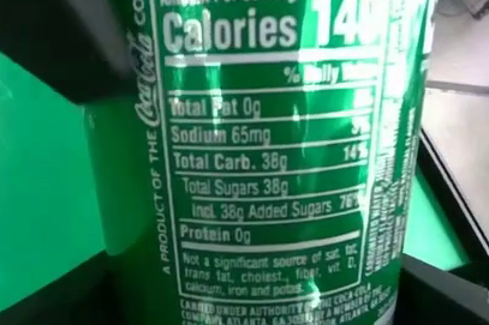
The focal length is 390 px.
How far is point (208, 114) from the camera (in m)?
0.056
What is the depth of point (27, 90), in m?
0.289
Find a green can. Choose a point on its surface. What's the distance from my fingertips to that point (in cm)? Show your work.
Where the fingertips would meet: pixel (257, 262), depth ≈ 10.9 cm
Green can: pixel (252, 156), depth ≈ 5.8 cm
Forward = object depth − fingertip depth = 5.8 − 10.9 = -5.1 cm
Right of the fingertips ≈ -0.6 cm
Down from the fingertips ≈ -2.4 cm
Total distance = √(forward² + right² + down²) = √((-5.1)² + (-0.6)² + (-2.4)²) = 5.7 cm
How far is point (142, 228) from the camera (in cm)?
6.7
